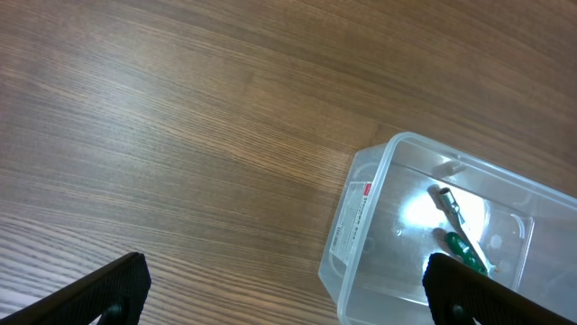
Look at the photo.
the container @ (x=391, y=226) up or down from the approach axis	Down.
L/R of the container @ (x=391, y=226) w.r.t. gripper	Right.
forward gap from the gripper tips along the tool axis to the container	225 mm.
